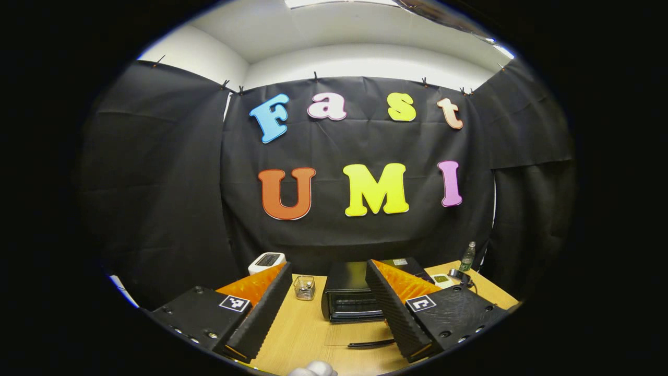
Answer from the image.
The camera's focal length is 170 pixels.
<question>what is distance of the point at (311,270) to the camera
Report lengths in cm.</question>
<answer>77.0 centimeters.</answer>
<question>Depth reading at the point at (453,128), in cm?</question>
<answer>73.3 centimeters.</answer>
<question>In this photo, does the point at (373,175) lie less than 140 centimeters from the point the shot was taken from? Reply YES or NO.</question>
<answer>YES.</answer>
<question>In this photo, does the point at (332,206) lie less than 40 centimeters from the point the shot was taken from? Reply YES or NO.</question>
<answer>NO.</answer>
<question>Quick sanity check: the point at (217,167) more than 44 centimeters out from the camera? Reply YES or NO.</question>
<answer>YES.</answer>
<question>Estimate how far the point at (332,206) lies from the point at (217,167) in the physical scene. Report lengths in cm.</question>
<answer>65.9 centimeters.</answer>
<question>depth from camera for the point at (425,181)
Report lengths in cm.</question>
<answer>76.5 centimeters.</answer>
